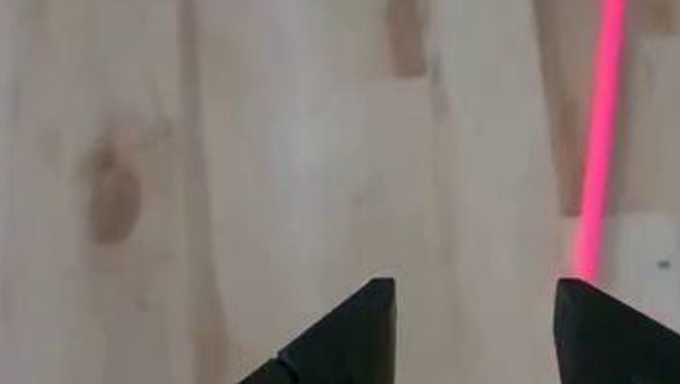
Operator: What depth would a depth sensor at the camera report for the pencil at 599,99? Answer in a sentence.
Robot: From the lens, the pencil at 599,99 is about 0.228 meters away.
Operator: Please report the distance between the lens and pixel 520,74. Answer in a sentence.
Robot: Pixel 520,74 lies at roughly 0.232 meters from the camera.
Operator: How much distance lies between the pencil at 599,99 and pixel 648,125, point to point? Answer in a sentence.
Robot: A straight line from the pencil at 599,99 to pixel 648,125 would be 0.022 meters long.
